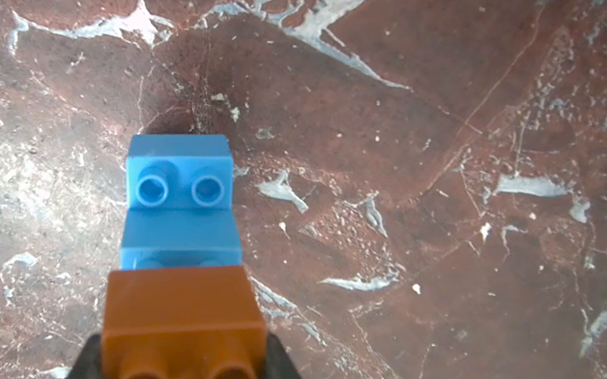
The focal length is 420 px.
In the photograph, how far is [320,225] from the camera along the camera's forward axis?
0.211 meters

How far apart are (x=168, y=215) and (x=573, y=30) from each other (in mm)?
183

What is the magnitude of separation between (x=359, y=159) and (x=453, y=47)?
5.7cm

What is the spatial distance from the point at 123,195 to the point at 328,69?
0.336 feet

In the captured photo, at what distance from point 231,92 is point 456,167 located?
0.107 m

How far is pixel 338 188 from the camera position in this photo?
0.674ft

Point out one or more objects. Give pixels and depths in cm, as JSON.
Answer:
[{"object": "small orange brick", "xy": [184, 331], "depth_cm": 8.2}]

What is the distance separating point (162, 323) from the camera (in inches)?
3.20

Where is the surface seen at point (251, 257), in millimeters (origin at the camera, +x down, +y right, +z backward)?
(30, -26, -208)

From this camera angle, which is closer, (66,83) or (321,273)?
(66,83)

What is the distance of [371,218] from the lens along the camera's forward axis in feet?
0.710

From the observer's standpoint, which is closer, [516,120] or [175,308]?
[175,308]

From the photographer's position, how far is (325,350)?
0.242 metres

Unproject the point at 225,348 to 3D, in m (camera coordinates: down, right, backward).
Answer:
(0.028, -0.015, -0.084)

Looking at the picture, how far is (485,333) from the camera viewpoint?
262mm

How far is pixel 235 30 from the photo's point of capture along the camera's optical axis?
6.42 inches

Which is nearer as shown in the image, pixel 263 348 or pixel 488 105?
pixel 263 348

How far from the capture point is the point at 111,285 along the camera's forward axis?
8.7cm
